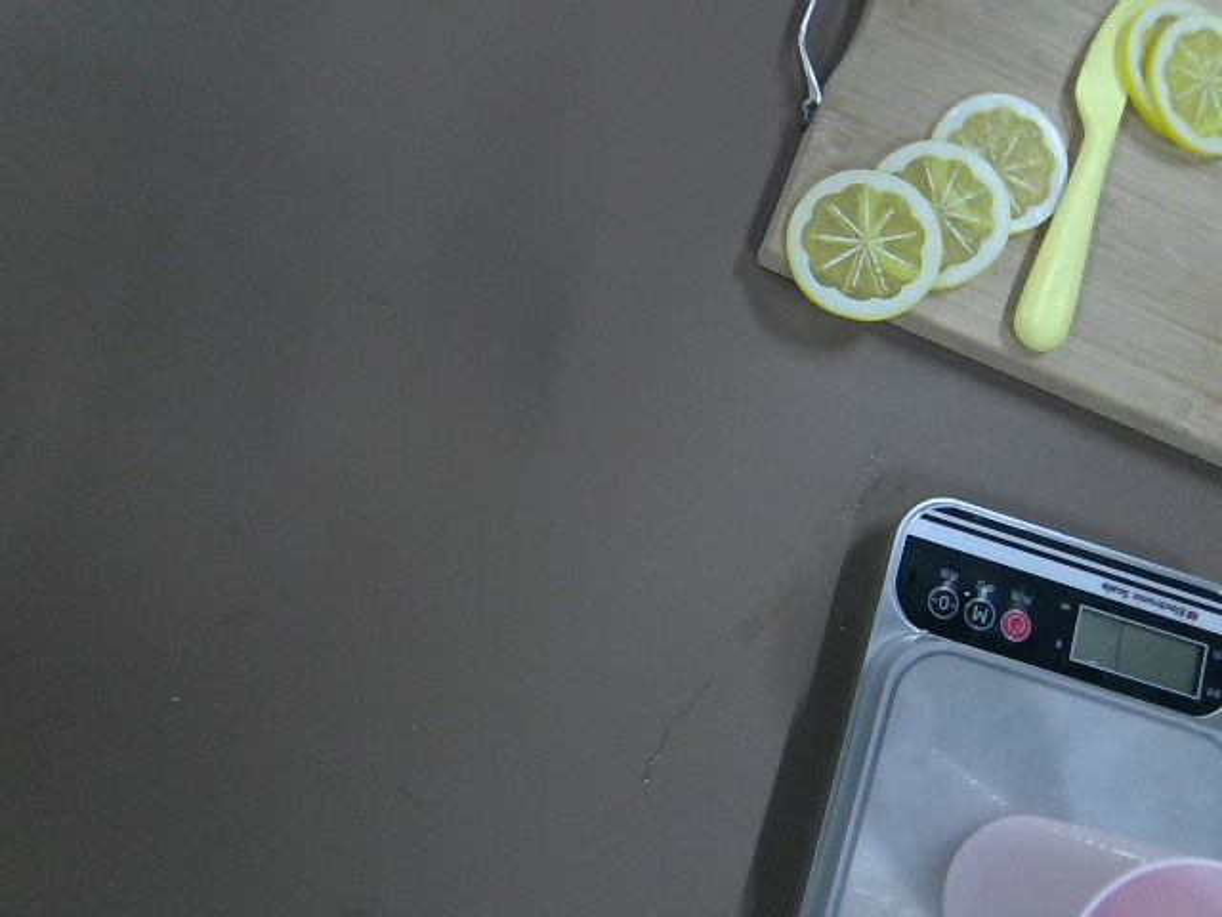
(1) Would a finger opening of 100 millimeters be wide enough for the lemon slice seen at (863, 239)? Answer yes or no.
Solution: yes
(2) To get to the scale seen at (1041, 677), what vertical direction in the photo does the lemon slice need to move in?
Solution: down
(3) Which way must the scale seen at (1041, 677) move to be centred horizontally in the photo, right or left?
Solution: left
